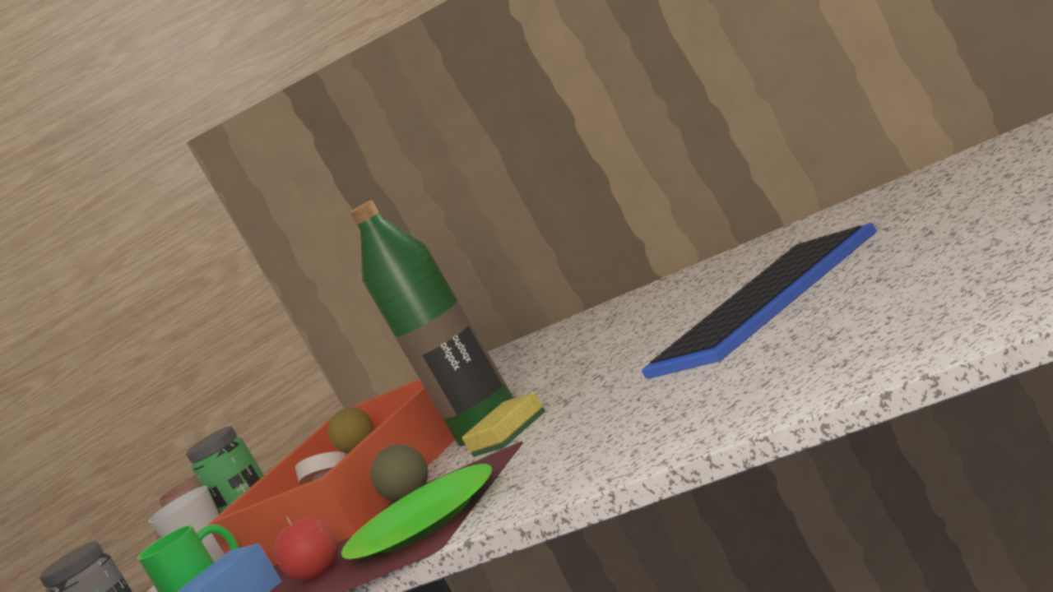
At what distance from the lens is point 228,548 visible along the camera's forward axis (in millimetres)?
2685

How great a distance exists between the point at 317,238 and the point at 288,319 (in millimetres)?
1793

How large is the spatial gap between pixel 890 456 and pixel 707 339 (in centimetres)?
60.4

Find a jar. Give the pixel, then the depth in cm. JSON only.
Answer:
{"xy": [85, 572], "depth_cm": 250.7}

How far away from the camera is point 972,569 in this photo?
3.006 m

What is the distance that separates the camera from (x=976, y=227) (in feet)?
7.840

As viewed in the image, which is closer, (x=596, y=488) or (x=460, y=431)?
(x=596, y=488)

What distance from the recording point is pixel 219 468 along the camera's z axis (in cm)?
284.2

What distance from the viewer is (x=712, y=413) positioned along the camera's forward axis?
225.5 centimetres

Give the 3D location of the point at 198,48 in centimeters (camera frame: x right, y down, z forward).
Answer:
(-72.2, -54.4, 496.9)

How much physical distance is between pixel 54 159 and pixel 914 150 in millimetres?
2558

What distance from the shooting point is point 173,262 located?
4949 mm

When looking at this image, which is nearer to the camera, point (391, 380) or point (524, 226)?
point (524, 226)

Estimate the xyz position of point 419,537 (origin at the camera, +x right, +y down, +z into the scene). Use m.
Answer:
(-0.113, 0.257, 2.401)

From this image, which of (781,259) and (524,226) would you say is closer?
(781,259)

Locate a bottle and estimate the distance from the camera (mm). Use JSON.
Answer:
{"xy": [429, 323], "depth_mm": 2677}

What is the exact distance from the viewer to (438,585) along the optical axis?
189.16 inches

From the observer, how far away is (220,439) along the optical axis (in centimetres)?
284.6

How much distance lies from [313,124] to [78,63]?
6.075 ft
